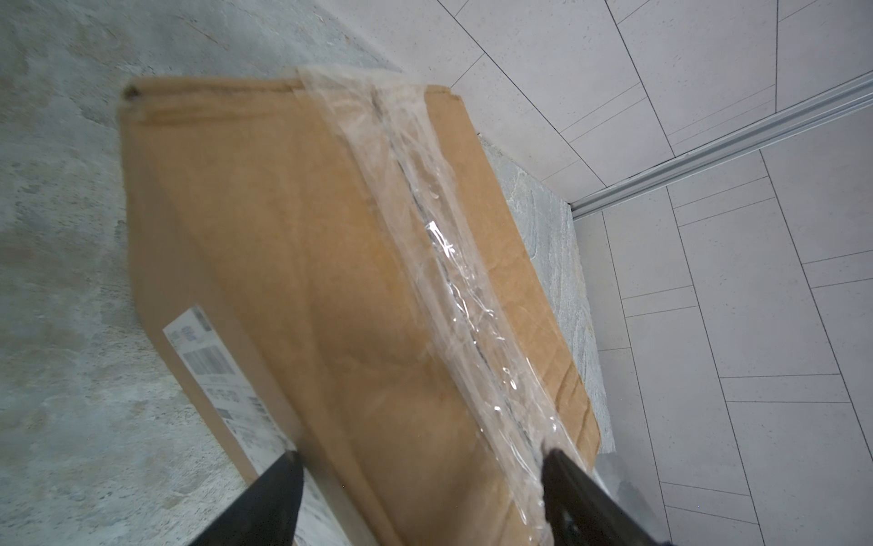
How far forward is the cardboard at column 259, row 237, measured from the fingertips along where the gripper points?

0.9 in.

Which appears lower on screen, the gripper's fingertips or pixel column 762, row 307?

The gripper's fingertips.

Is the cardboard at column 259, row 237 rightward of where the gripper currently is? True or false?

False.

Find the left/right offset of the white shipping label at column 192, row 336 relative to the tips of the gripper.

Left 3.3 in.

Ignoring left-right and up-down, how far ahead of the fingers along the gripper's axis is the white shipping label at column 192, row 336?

1.4 in.

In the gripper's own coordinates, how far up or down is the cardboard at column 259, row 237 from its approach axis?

Up 2.4 in.

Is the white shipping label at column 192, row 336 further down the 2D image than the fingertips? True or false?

False.

